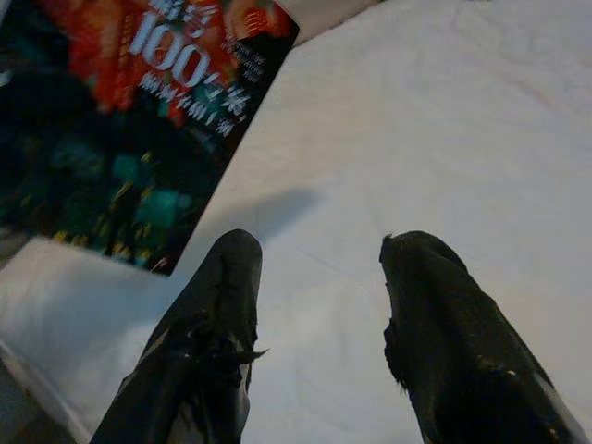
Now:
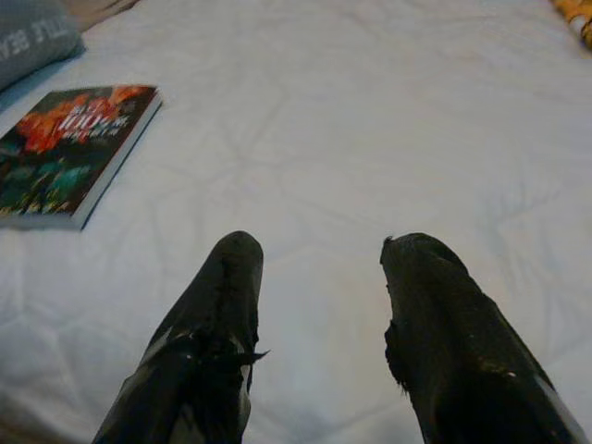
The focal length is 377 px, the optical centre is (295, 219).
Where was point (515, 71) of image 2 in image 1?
out of view
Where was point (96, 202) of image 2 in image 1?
hidden
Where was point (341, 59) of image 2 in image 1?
[512, 141]
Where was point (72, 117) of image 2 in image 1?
hidden
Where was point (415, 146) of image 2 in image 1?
out of view
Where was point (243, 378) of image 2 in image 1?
on the gripper
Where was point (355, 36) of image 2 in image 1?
[528, 113]
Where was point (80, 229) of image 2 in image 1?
hidden
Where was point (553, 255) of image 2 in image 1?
out of view
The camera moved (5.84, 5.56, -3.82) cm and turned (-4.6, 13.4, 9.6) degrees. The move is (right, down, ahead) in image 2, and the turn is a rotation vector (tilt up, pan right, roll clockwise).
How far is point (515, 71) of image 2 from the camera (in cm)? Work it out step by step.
Match in image 1: out of view, so can't triangulate
Depth ≈ 43.2 cm
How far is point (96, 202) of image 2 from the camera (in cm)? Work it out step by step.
Match in image 1: hidden, so can't triangulate
Depth ≈ 33.0 cm
